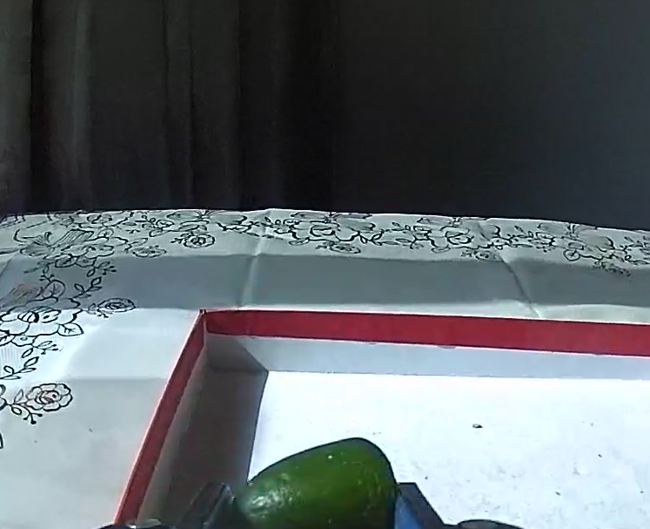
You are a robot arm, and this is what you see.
What depth would a depth sensor at the camera report for the green avocado at 318,499, in centimeters? A rough figure will do. Number only.
12

In terms of distance to the camera, which is greater: the point at 395,419 or the point at 414,118?
point at 414,118

Distance of the red tray at 505,334 from the lens, in centimeters? A rough figure will do. Number only.
34

